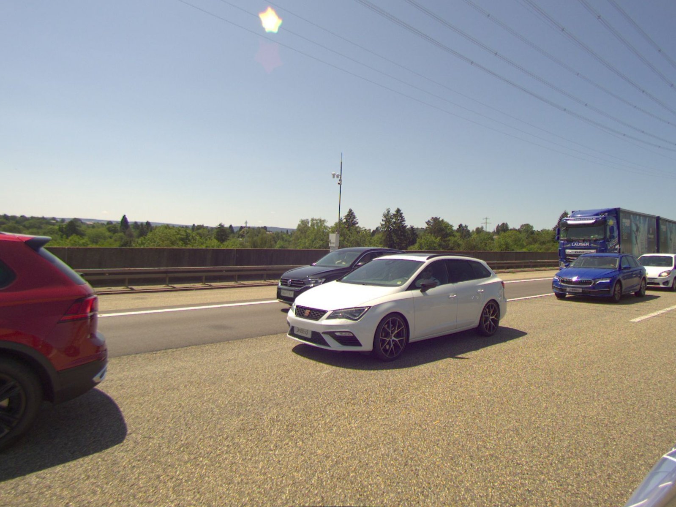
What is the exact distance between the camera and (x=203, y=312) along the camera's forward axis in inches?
379

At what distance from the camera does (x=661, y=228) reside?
2908 centimetres

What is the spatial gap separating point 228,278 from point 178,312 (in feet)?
25.1

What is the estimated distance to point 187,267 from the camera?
16.3 metres

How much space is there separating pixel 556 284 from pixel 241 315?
10140 mm

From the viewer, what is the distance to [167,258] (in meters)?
15.8

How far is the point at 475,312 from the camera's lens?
278 inches

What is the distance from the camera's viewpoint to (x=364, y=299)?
18.4ft

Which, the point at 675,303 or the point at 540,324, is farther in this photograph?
the point at 675,303

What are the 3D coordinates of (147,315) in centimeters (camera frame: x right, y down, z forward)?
(-415, 131, 915)

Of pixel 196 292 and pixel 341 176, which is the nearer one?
pixel 196 292

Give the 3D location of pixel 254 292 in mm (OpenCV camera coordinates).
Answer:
(-2822, 1269, 14217)

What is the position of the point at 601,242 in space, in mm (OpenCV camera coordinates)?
(14066, -546, 22380)

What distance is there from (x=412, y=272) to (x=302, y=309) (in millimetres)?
1707

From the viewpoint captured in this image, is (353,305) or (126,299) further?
(126,299)

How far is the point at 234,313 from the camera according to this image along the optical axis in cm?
952

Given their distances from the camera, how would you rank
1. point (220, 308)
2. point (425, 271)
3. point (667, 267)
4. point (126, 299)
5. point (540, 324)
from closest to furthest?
point (425, 271) → point (540, 324) → point (220, 308) → point (126, 299) → point (667, 267)

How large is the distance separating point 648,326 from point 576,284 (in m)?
4.44

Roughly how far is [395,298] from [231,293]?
29.6ft

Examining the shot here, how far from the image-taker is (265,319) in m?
8.85

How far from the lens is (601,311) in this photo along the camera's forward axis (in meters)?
10.5

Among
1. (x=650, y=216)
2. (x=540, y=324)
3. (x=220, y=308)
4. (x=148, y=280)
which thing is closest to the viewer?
(x=540, y=324)

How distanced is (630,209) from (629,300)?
559 inches
